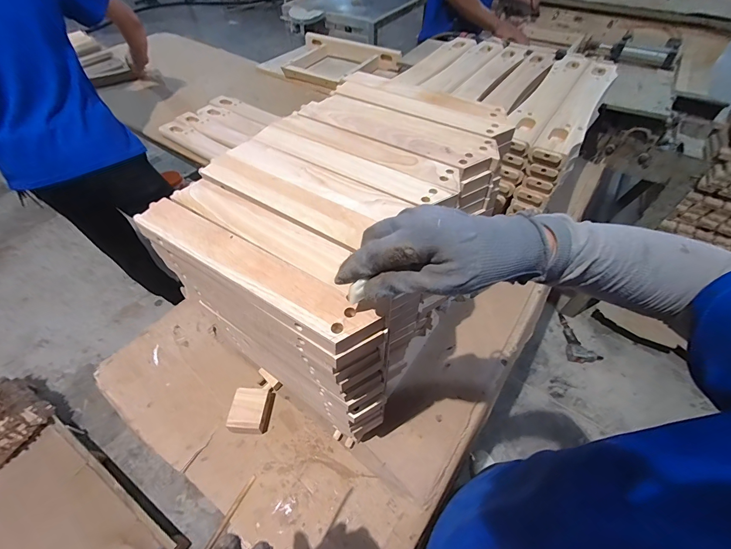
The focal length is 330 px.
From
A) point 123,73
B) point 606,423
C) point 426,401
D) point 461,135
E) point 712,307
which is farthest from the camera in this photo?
point 123,73

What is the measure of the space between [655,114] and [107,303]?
2.26 m

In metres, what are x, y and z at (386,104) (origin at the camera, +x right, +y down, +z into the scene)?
(0.033, -0.261, 0.500)

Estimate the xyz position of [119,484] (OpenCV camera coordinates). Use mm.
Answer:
(-802, 684, 1060)

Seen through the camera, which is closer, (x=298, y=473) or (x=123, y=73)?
(x=298, y=473)

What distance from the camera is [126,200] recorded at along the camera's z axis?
3.306ft

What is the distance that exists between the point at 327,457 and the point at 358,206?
394 mm

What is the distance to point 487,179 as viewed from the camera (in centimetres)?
43.3

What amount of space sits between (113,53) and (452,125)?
170.8 cm

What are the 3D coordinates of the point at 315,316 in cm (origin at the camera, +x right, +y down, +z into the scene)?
(-4.1, 3.5, 27.2)

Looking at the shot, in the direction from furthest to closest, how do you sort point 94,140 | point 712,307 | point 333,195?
point 94,140
point 333,195
point 712,307

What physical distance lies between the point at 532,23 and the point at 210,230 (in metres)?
1.93

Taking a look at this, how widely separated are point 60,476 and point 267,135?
1.33 m

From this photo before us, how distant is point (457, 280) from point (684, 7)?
6.890ft

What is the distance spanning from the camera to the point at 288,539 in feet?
1.47

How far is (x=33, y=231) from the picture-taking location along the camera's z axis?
188.9cm

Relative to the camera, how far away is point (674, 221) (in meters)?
1.51

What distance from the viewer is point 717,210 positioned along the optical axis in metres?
1.39

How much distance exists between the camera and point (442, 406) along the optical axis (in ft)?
1.78

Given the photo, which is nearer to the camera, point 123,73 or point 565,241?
point 565,241

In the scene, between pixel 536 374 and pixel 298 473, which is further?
pixel 536 374

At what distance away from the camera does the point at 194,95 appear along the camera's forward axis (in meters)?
1.22

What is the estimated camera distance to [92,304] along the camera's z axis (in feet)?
5.25
